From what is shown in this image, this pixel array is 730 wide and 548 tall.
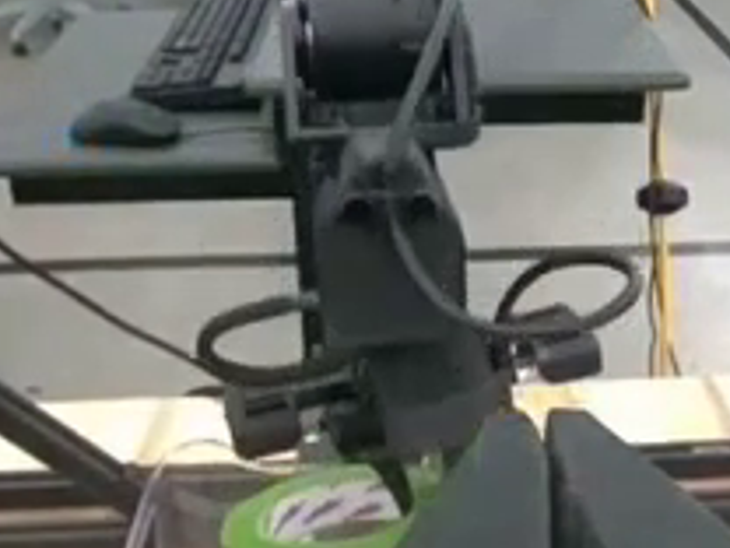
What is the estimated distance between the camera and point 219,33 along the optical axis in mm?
1451

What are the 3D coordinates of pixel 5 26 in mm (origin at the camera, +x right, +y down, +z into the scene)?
(-1459, -1009, 4708)

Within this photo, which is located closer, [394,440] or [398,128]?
[398,128]

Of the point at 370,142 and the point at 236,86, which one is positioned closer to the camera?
the point at 370,142

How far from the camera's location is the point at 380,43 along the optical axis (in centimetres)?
47.8

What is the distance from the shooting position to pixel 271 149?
3.992 feet

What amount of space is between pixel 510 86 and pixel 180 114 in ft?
1.235

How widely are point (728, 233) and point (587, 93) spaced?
81.08 inches

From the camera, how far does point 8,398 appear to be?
70.4 centimetres

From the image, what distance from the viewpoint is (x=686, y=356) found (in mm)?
2550

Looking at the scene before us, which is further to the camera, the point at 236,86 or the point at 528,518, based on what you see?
the point at 236,86

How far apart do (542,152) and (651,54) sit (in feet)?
7.812

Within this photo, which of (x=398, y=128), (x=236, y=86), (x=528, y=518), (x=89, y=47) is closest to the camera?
(x=528, y=518)

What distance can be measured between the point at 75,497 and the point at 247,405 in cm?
29.9

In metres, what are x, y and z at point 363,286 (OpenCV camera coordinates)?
(0.000, 0.005, 0.442)

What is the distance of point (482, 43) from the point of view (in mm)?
1264

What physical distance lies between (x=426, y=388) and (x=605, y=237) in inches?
104.04

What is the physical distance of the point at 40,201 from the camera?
121.9 cm

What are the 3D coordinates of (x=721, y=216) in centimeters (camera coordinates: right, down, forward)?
(100.6, -16.3, 315.0)

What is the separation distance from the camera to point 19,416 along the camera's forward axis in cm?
70.4

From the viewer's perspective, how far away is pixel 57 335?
272.7 centimetres

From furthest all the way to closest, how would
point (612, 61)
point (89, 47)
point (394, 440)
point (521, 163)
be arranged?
point (521, 163), point (89, 47), point (612, 61), point (394, 440)

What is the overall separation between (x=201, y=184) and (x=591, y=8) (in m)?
0.520
